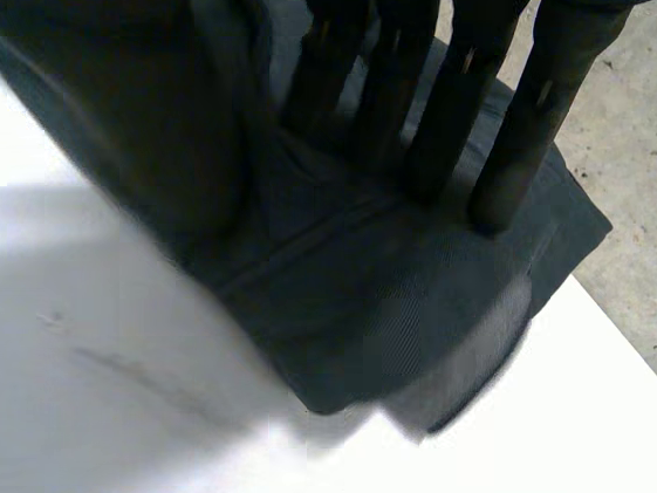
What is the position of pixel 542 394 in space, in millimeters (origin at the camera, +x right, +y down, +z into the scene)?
(108, 74, 229)

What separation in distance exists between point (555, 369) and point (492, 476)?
0.420 feet

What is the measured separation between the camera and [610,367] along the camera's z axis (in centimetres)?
35.6

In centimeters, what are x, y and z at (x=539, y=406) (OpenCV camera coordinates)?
(10.0, 7.6, 21.6)

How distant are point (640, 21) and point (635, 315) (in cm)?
30.5

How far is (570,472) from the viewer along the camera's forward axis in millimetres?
198

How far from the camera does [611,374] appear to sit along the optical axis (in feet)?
1.13

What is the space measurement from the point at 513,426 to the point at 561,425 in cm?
4.9

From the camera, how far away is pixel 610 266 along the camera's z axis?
49.1 cm

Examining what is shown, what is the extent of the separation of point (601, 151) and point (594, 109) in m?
0.05

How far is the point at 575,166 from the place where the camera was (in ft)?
1.64

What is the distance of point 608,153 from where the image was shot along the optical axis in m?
0.48

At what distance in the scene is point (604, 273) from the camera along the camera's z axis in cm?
49.4

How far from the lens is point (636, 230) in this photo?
0.47 meters

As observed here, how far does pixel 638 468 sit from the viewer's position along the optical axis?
0.25 meters

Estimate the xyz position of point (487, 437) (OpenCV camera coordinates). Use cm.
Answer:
(6.0, 7.2, 17.2)
